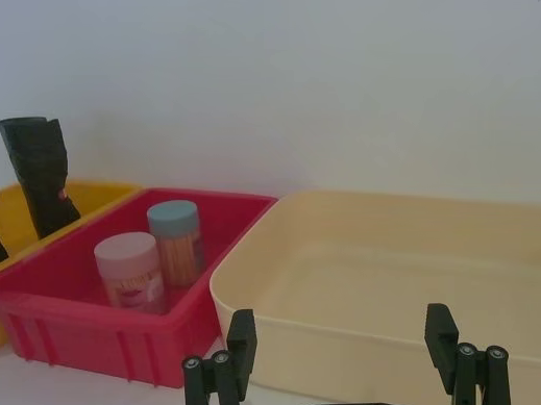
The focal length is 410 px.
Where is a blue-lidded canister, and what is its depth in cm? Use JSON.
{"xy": [173, 221], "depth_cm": 40.1}
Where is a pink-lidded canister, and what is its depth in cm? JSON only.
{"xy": [127, 257], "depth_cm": 33.4}
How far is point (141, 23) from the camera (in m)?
0.461
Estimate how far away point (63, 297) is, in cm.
39.1
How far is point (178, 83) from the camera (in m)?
0.480
